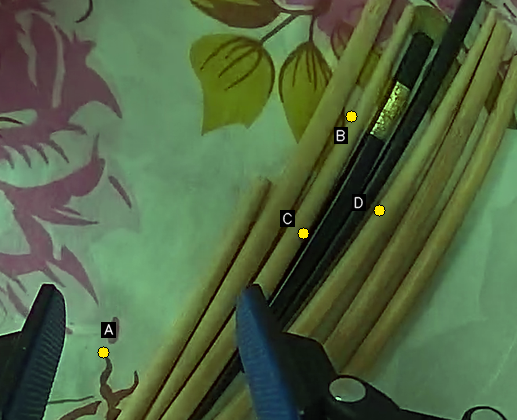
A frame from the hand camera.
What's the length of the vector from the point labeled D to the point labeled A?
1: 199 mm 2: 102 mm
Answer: 2
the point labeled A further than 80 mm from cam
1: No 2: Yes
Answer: 2
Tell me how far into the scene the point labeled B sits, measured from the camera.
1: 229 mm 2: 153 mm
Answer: 2
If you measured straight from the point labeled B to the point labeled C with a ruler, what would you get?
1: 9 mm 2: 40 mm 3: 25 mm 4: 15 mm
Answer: 2
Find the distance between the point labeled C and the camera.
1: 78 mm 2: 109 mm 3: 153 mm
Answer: 3
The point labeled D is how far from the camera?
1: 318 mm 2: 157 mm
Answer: 2
